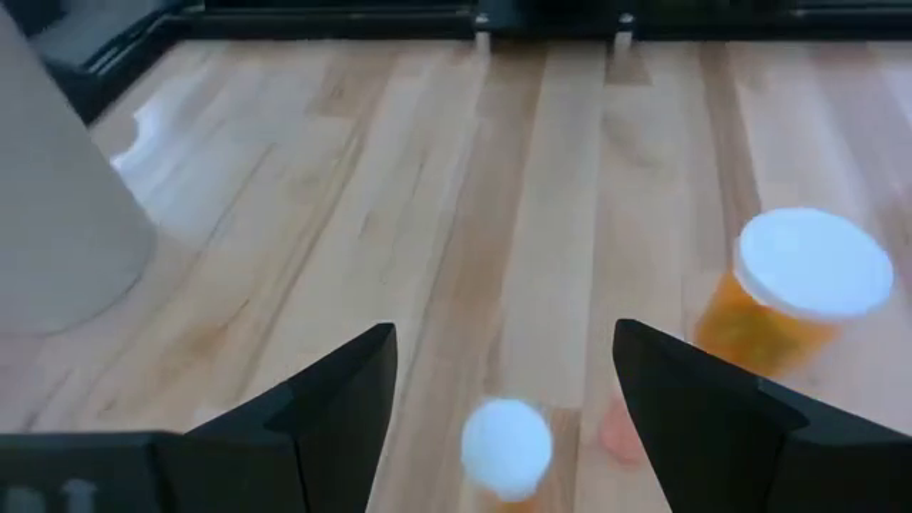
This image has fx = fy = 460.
State the lateral offset of the white cap with respect to the gripper tips. Round it. Don't use digits. Answer: four inches to the right
What distance along the pointing axis separates the jaws from the white cap? Round it. Don't use digits. Answer: two inches
Where do I need to move, side to side and up and down, to be pointing at the small white-capped medicine bottle? Round it. Don't use digits. Answer: zero inches to the right, then two inches down
